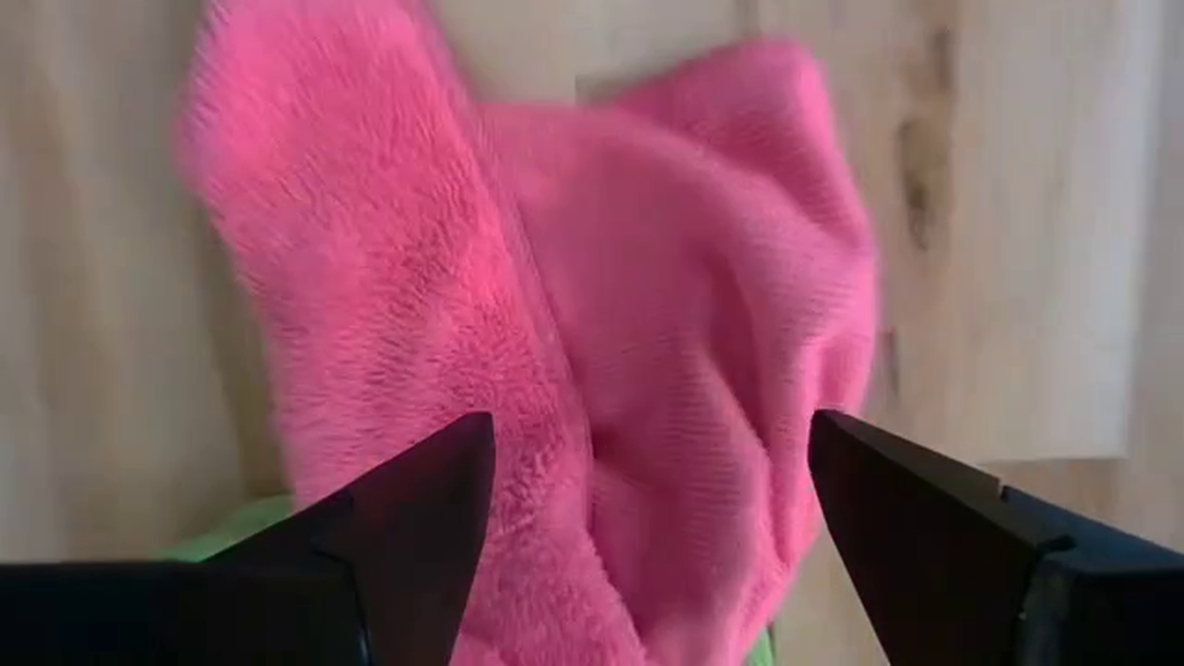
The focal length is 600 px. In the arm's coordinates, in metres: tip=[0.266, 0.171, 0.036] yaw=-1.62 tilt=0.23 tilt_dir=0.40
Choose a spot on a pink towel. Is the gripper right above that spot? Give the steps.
Pink towel: at (613, 370)
Spot straight below the gripper: (663, 398)
Error right in the picture ≈ -0.012 m
Error up in the picture ≈ 0.004 m
Picture right, in the arm's axes = (cos(yaw), sin(yaw)) = (cos(-1.62), sin(-1.62)) = (-0.049, -0.999)
Picture up, in the arm's axes = (-sin(yaw), cos(yaw)) = (0.999, -0.049)
Move = error right * picture right + error up * picture up = -0.012 * (-0.049, -0.999) + 0.004 * (0.999, -0.049) = (0.005, 0.012) m
Target = tip + move = (0.266, 0.171) + (0.005, 0.012) = (0.271, 0.183) m
Distance to move = sqrt(0.005^2 + 0.012^2) = 0.013 m
Lined up (within 0.02 m)? 0.013 < 0.02, so yes
